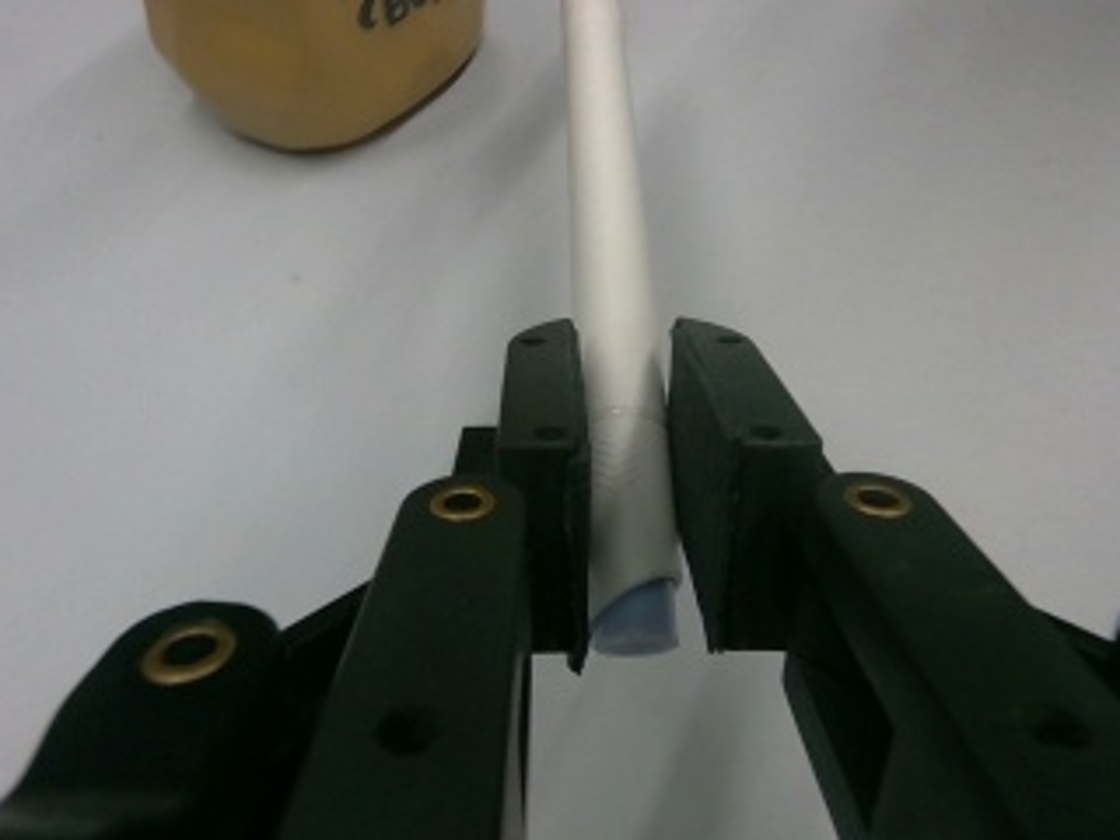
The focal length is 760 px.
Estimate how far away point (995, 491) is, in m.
0.139
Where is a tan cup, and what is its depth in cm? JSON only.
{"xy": [313, 68], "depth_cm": 16.7}
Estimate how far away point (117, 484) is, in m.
0.143
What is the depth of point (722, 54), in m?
0.211
